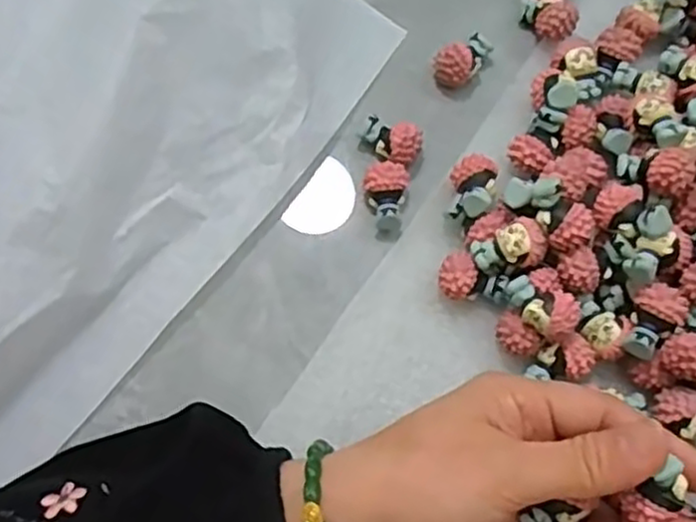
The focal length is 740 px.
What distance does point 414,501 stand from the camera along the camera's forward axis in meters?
0.230

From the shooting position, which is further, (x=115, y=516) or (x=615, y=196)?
(x=615, y=196)

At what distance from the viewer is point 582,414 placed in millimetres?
253

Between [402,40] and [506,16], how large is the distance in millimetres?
54

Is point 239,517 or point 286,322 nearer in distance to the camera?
point 239,517

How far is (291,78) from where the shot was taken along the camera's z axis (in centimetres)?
33.7

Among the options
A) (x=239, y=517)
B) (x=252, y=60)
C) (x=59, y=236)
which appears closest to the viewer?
(x=239, y=517)

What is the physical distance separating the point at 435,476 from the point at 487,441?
0.065 feet

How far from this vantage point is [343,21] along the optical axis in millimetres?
354

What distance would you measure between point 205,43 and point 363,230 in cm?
11.0

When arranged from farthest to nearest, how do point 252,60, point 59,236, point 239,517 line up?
point 252,60 → point 59,236 → point 239,517

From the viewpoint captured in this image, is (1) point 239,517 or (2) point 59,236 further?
(2) point 59,236

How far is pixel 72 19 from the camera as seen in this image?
33.4 centimetres

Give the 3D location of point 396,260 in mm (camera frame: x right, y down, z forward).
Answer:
(22, 0, 331)

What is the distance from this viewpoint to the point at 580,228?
29.6 cm

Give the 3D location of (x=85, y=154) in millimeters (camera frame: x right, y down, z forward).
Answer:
(-111, -45, 310)

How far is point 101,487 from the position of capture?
0.855 feet

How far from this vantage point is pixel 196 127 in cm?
33.1

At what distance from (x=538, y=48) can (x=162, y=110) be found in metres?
0.182

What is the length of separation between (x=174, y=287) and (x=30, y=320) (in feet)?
0.199

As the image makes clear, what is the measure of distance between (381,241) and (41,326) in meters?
0.151

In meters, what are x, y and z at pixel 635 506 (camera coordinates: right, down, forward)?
(0.092, 0.079, 0.239)

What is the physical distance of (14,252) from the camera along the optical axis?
11.67 inches
